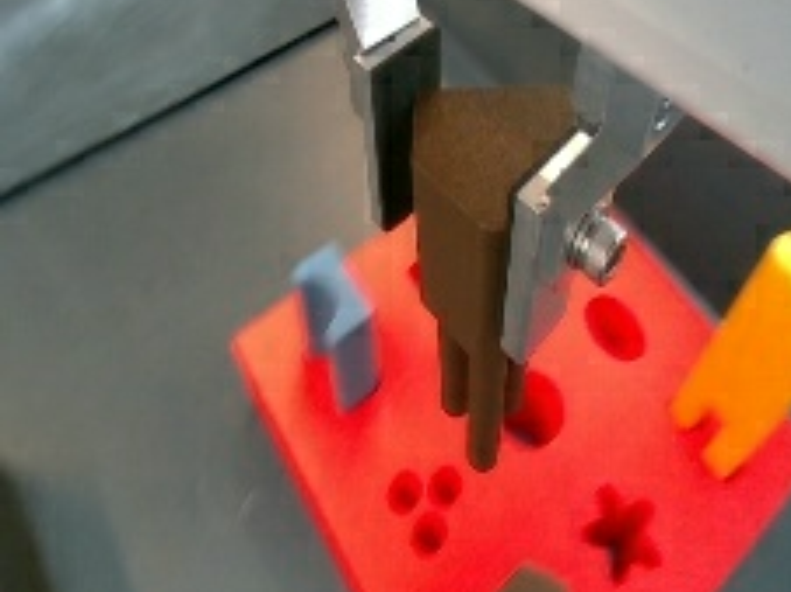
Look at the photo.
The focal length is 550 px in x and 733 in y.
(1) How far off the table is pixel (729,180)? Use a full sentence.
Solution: Relative to the table, the height of pixel (729,180) is 6.3 centimetres.
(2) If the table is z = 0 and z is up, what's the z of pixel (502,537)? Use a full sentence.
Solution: Measured up from the table, pixel (502,537) is at 4.9 centimetres.
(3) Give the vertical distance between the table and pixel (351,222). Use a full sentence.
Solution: Measured up from the table, pixel (351,222) is at 0.0 centimetres.
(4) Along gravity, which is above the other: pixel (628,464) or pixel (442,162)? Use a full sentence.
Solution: Of pixel (628,464) and pixel (442,162), pixel (442,162) is higher.
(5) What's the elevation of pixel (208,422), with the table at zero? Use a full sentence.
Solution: Measured up from the table, pixel (208,422) is at 0.0 centimetres.
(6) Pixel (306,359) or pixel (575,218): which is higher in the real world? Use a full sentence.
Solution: Of pixel (306,359) and pixel (575,218), pixel (575,218) is higher.
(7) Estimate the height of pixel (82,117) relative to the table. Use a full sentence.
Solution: Measured up from the table, pixel (82,117) is at 1.7 centimetres.
